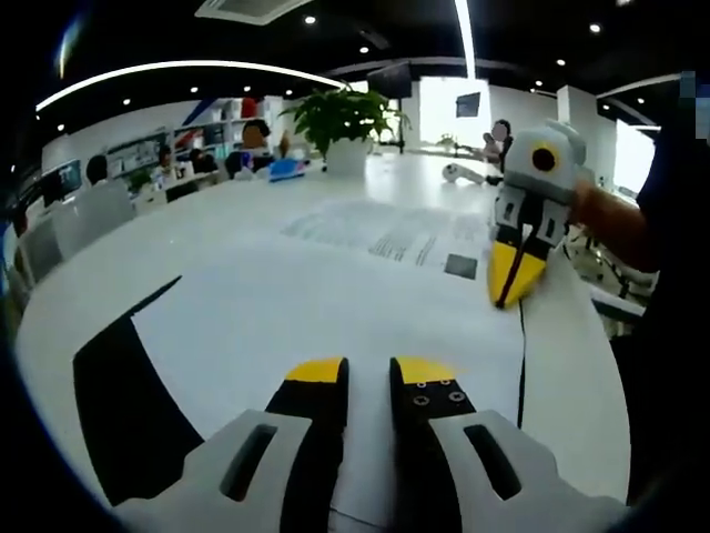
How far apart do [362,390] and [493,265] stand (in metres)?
0.131

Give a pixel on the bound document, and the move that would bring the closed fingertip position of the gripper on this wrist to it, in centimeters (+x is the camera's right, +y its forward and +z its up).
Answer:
(334,300), offset (-2.1, 4.9, 2.1)

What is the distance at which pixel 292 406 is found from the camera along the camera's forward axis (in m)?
0.065

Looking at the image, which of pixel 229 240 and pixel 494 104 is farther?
pixel 494 104

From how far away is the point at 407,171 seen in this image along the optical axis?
825 millimetres

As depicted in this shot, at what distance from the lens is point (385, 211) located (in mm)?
349

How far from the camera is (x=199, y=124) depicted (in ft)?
10.778

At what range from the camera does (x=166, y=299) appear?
16.7 centimetres

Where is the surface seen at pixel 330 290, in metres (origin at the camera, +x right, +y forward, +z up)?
(-0.028, 0.184, -0.024)

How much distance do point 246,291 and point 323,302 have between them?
0.235ft

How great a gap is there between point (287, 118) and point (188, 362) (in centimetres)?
647.6

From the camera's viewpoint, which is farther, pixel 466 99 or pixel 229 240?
pixel 466 99

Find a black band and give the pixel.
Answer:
[115, 411]

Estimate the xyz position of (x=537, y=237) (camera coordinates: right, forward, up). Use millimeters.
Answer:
(147, 162, 20)

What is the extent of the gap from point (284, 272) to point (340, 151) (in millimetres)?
603

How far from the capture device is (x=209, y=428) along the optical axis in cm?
7.7

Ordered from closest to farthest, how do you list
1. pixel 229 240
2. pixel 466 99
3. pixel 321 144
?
1. pixel 229 240
2. pixel 321 144
3. pixel 466 99

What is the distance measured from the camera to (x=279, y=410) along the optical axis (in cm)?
6.2

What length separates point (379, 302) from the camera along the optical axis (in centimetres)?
17.0

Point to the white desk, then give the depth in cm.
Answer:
[166,239], 32.0 cm
